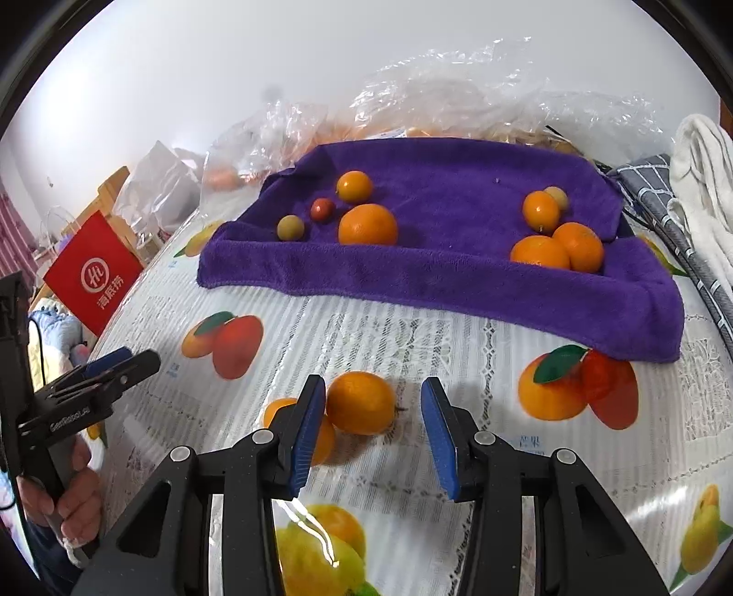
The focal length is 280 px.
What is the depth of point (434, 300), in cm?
16.7
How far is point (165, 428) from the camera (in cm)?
14.9
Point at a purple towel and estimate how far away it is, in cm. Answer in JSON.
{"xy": [454, 195], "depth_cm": 24.1}
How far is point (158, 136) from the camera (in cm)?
46.2
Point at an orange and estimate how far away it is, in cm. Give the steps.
Pixel: (367, 224)
Endpoints: (339, 223), (397, 224)
Size in the image = √((397 − 339)² + (224 − 223)²) = 58 px
True size ≈ 4.0 cm
Distance from the camera = focal length × true size / size in the image = 280 × 4.0 / 58 = 19.3 cm
